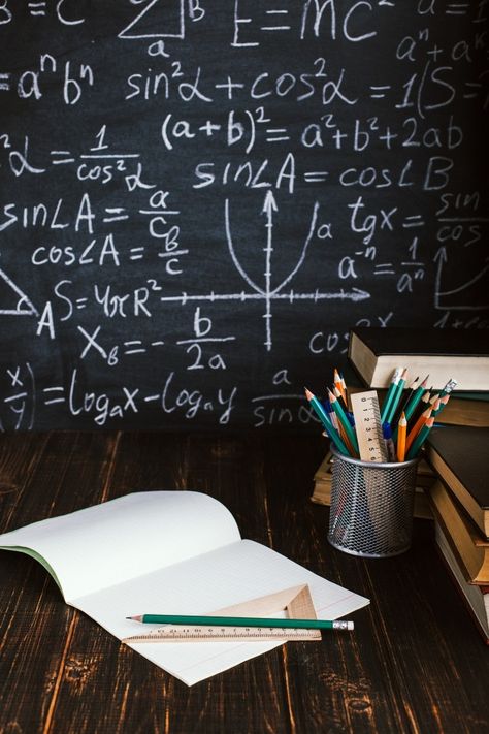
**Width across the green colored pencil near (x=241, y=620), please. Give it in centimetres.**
0.7 cm

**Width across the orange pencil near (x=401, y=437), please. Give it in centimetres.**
0.8 cm

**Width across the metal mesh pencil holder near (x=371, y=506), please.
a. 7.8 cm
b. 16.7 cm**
a

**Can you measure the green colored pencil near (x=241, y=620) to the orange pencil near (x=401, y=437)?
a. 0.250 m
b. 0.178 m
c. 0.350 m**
a

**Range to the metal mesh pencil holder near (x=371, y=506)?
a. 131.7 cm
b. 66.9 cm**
a

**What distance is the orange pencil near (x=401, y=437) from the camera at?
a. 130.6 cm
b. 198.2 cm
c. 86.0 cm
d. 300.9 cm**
a

